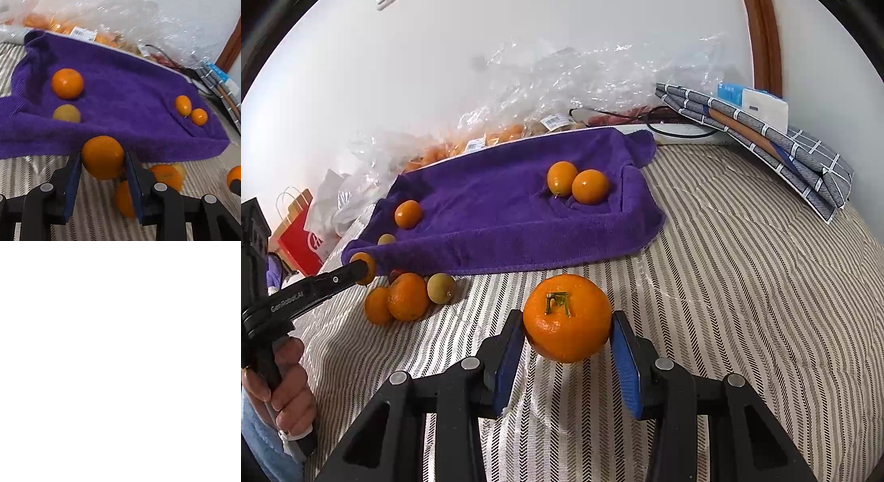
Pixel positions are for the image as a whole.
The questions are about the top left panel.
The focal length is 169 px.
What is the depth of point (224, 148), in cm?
23.7
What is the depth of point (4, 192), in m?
0.11
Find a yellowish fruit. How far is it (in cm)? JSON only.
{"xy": [66, 113], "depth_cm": 16.0}
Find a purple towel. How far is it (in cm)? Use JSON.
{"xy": [120, 97], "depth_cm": 25.6}
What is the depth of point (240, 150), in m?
0.31
